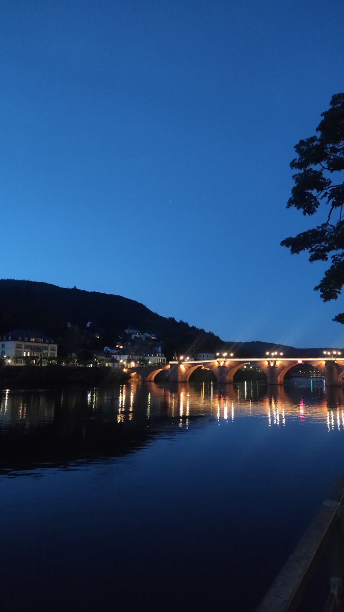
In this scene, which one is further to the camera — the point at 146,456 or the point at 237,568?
the point at 146,456

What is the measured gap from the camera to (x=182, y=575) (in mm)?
7152

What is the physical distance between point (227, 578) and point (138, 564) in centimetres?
158

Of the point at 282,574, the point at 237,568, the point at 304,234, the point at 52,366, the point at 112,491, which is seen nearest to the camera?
the point at 282,574

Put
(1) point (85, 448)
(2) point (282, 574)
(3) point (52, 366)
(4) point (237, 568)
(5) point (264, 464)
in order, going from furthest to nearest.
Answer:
(3) point (52, 366), (1) point (85, 448), (5) point (264, 464), (4) point (237, 568), (2) point (282, 574)

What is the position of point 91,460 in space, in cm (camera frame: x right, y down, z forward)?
(-291, 561, 1555)

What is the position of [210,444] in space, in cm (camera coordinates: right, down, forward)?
(168, 611, 1878)

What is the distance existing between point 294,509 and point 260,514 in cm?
95

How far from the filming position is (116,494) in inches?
447

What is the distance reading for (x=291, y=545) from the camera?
324 inches

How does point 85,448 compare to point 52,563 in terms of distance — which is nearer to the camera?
point 52,563

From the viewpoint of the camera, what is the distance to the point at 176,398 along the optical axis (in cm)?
4700

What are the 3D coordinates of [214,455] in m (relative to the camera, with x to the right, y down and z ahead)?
(1.65, 5.82, 16.66)

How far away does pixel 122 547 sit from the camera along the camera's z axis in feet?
26.8

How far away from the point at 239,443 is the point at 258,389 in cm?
5066

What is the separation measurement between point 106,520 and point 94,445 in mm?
9106

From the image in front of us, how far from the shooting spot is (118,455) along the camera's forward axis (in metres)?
16.4

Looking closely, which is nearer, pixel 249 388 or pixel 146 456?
pixel 146 456

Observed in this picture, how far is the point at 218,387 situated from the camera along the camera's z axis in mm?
73125

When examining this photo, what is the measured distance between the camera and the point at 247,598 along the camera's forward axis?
6441 millimetres

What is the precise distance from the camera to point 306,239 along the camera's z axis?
9281 mm

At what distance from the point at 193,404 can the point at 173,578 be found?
33.0 meters

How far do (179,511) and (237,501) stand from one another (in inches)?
65.6
